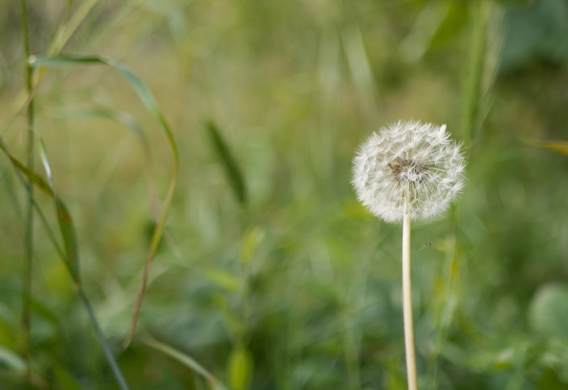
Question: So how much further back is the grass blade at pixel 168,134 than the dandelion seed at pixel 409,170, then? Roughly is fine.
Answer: ~8 cm

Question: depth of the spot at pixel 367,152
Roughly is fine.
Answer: ~30 cm

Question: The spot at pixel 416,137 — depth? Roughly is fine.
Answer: ~30 cm

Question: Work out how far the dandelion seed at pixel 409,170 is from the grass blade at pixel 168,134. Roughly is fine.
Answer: ~12 cm

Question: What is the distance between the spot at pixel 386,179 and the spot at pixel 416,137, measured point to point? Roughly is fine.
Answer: ~2 cm

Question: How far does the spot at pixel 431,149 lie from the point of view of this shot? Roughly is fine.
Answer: ~30 cm

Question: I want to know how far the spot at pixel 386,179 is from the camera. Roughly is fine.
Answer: ~30 cm

